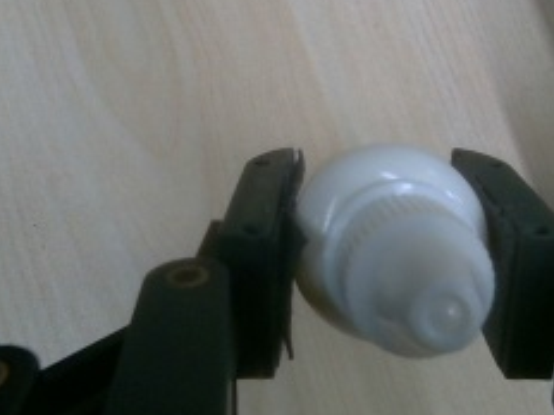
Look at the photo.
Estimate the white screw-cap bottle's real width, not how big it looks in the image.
29 mm.

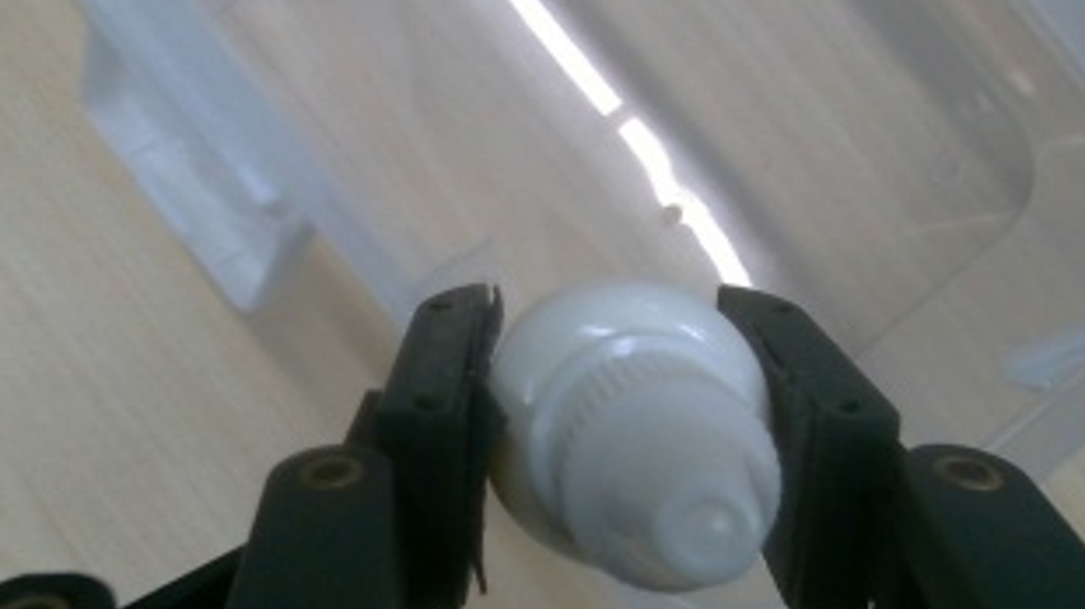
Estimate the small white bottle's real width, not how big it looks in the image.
29 mm.

